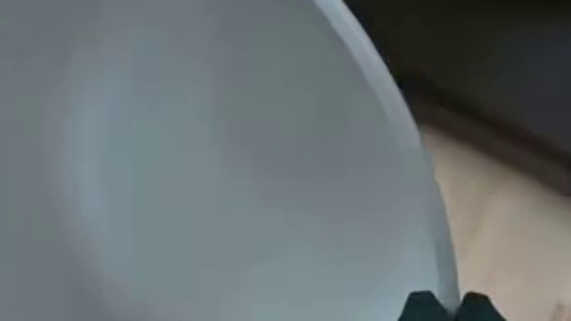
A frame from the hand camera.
As seen in the photo, which lies farther from the camera: point 348,180 or point 12,110? Point 12,110
Tell me how far into the scene point 4,297 sits, measured from the camera. 178 millimetres
How far into the scene is point 19,114, counting from the camera? 176 millimetres
Is point 184,161 less than 70 millimetres away from where the picture was taken? No
Guess how far point 263,320 is from the lens. 164 millimetres
Give me the range from the camera to point 48,286. 180 millimetres
Work out how far point 184,161 is from point 348,180. 48 millimetres
Say how far point 4,297 is from point 48,286. 11 millimetres
